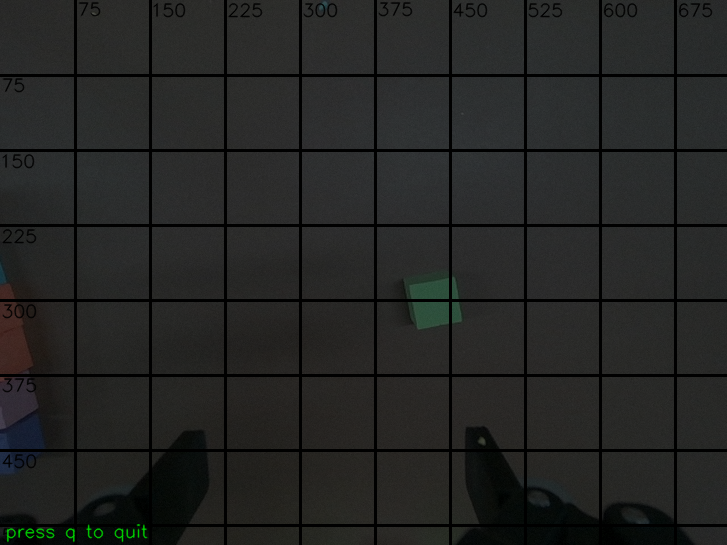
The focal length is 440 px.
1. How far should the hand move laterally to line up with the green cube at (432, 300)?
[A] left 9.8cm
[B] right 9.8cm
[B] right 9.8cm
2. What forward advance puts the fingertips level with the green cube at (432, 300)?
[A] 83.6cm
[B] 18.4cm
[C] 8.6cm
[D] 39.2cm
[D] 39.2cm
